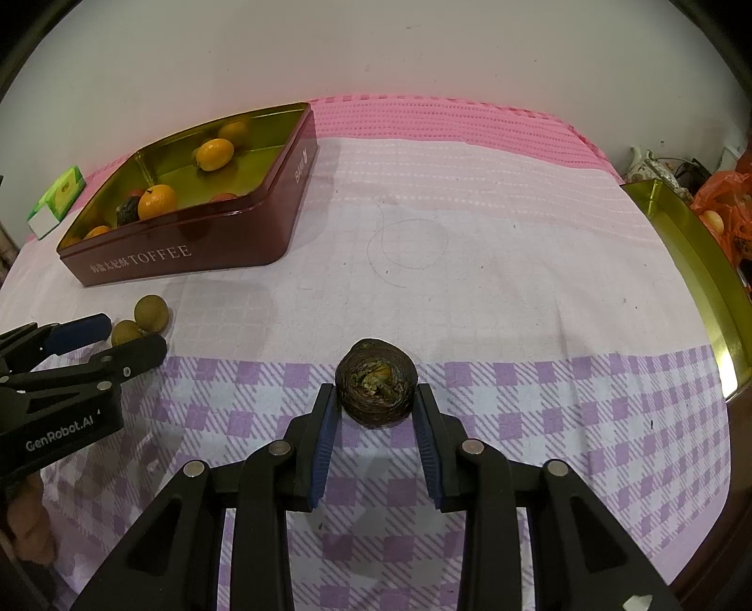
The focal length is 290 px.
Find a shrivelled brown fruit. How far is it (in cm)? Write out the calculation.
Location: (374, 378)
Edges: (343, 358), (410, 410)
Size in pixels = √((410 - 343)² + (410 - 358)²) = 85 px
Actual size ≈ 3.5 cm
Distance = focal length · actual size / size in pixels = 290 · 3.5 / 85 = 11.9 cm
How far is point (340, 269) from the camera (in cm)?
16.7
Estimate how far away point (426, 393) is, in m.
0.109
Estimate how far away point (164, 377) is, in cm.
13.0
